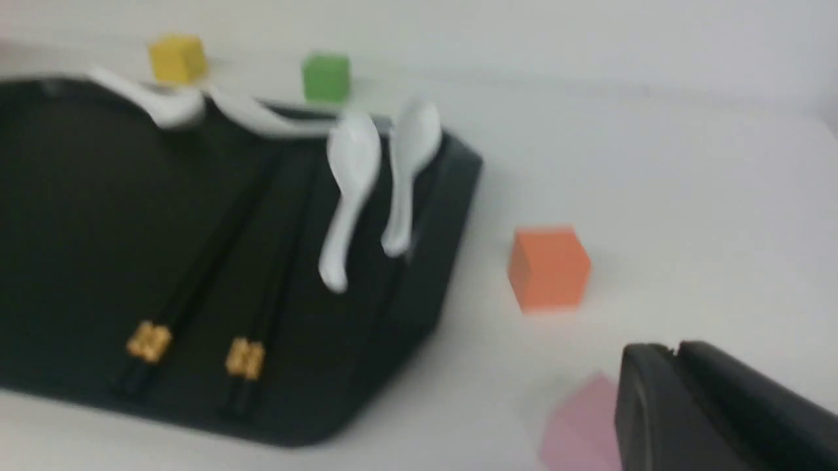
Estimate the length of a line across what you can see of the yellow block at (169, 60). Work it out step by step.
Physical span: about 4.8 cm
Edge pixels: (151, 65), (204, 53)
Apparent span = sqrt((204 - 151)^2 + (65 - 53)^2) = 54 px
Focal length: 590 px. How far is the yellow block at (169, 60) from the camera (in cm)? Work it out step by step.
Depth = focal length * physical span / apparent span = 590 * 4.8 / 54 = 52.4 cm
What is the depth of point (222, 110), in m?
0.478
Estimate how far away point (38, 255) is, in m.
0.351
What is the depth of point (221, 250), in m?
0.362
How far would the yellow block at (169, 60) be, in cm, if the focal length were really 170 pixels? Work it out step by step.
Depth = focal length * physical span / apparent span = 170 * 4.8 / 54 = 15.1 cm
